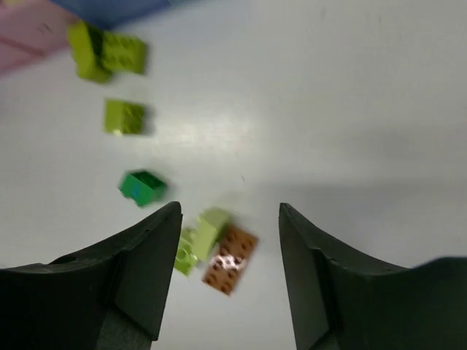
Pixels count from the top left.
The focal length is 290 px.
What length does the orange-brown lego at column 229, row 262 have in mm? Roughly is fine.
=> 63 millimeters
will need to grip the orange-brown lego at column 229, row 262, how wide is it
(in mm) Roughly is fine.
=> 31 millimeters
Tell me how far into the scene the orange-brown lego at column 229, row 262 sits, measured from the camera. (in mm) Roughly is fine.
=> 273 millimeters
